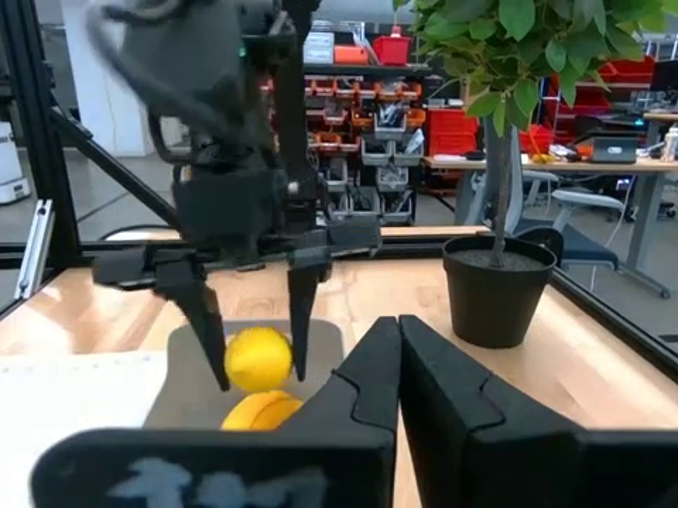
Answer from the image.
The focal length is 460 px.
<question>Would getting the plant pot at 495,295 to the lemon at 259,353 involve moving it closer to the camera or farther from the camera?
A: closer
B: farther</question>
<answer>A: closer</answer>
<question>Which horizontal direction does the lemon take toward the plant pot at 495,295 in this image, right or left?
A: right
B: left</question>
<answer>A: right</answer>
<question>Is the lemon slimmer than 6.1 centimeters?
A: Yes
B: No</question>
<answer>A: Yes</answer>
